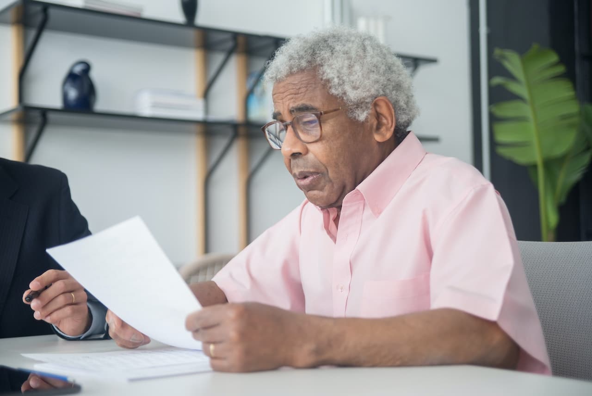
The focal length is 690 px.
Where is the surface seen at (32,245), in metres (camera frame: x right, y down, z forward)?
(-0.61, 0.11, 1.61)

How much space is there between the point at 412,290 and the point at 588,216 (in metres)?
2.97

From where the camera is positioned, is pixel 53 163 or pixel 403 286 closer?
pixel 403 286

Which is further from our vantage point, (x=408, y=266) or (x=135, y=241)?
(x=408, y=266)

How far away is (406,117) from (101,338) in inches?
28.5

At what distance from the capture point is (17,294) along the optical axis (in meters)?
1.56

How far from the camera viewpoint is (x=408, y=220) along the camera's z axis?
113cm

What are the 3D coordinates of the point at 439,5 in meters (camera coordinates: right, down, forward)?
(0.81, -1.09, 3.92)

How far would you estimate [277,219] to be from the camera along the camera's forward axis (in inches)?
135

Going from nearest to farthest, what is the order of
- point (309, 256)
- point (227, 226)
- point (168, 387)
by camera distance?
point (168, 387) < point (309, 256) < point (227, 226)

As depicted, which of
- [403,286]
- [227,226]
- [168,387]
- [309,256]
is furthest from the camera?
[227,226]

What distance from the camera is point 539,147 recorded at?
3316mm

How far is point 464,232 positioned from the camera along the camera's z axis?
1.01 m

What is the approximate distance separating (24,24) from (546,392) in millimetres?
2609

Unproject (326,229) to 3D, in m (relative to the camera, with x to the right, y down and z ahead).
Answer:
(0.06, 0.06, 1.34)

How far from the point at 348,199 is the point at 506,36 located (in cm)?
292

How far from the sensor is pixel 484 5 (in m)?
3.92

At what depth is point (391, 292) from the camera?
1120 millimetres

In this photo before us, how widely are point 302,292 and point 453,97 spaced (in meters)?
2.77

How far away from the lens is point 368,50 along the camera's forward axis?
125cm

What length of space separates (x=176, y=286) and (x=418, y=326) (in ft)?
1.01

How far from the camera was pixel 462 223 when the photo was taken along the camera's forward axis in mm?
1016

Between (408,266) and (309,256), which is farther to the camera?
(309,256)
